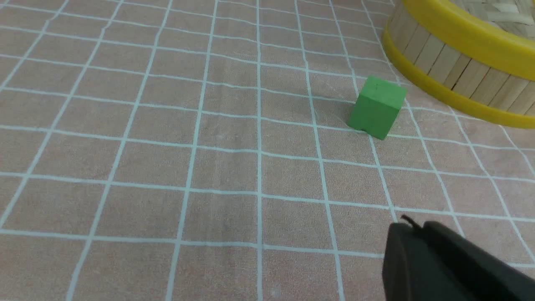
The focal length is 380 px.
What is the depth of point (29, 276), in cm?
19.2
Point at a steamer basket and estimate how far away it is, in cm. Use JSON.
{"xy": [456, 75], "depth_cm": 36.2}
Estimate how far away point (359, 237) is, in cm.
24.8
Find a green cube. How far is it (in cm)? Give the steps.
Position in the image: (377, 108)
Opposite edges: (365, 131), (389, 81)
Apparent span = √((389 − 365)² + (131 − 81)²) = 55 px
Actual span ≈ 4.7 cm
Distance from the camera = focal length × actual span ÷ apparent span = 380 × 4.7 ÷ 55 = 32.5 cm
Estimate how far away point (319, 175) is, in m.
0.28
